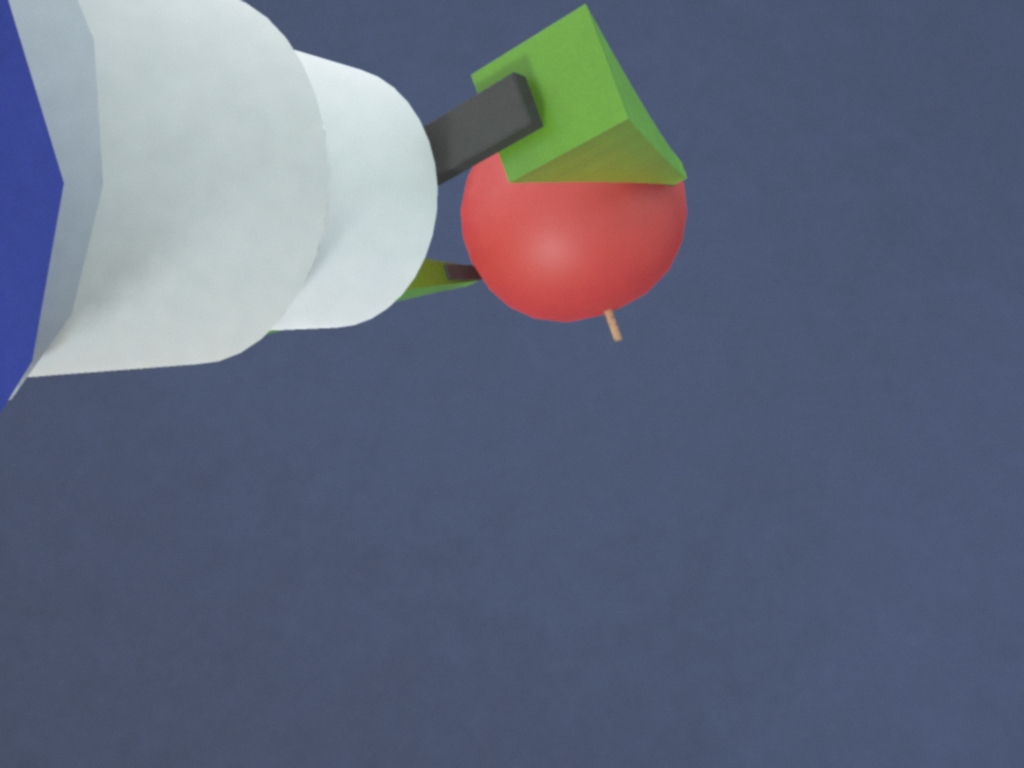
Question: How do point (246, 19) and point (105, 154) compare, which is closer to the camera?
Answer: point (105, 154)

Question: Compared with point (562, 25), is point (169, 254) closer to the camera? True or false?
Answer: true

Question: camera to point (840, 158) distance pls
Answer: I'd estimate 62.7 inches.

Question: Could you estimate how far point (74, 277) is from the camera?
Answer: I'd say 5.2 inches.

